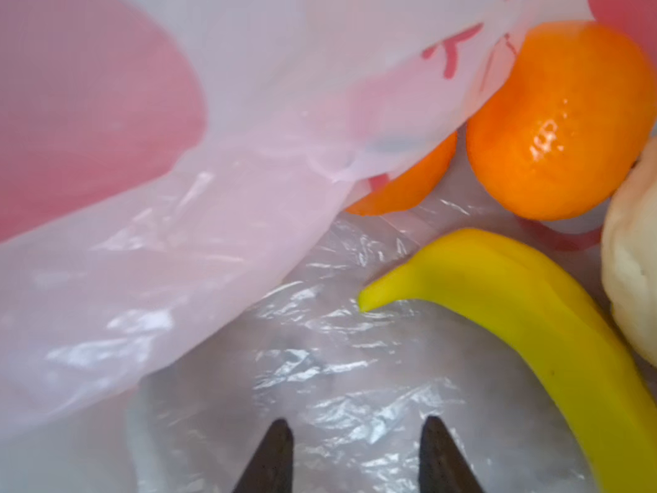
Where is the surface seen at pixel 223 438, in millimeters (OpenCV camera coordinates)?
(-44, 76, 193)

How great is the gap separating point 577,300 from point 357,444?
10.0cm

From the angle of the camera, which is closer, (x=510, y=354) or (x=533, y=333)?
(x=533, y=333)

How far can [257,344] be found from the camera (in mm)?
191

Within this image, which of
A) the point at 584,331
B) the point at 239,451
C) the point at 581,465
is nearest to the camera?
the point at 584,331

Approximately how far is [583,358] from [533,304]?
0.02m

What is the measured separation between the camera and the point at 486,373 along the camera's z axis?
163mm

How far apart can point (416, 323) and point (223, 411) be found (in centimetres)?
9.2

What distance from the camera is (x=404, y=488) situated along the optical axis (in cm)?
16.9

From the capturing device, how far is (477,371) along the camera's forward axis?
0.539 feet

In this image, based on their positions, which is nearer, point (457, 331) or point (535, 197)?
point (535, 197)

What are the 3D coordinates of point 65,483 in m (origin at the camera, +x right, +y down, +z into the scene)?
(-0.121, 0.101, 0.213)

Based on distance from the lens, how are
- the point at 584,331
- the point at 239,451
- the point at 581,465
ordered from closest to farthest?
the point at 584,331 → the point at 581,465 → the point at 239,451

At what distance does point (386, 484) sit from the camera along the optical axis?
0.17m

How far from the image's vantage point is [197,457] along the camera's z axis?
19.5cm

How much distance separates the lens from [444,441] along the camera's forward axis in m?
0.09

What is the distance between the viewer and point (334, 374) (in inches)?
7.11

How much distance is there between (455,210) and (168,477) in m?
0.17

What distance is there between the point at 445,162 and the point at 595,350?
7.8 cm

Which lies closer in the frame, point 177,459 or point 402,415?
point 402,415

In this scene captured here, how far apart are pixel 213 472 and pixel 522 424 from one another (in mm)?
130

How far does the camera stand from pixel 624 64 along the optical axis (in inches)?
4.53

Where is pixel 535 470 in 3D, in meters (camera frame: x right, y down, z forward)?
(0.077, 0.076, 0.156)
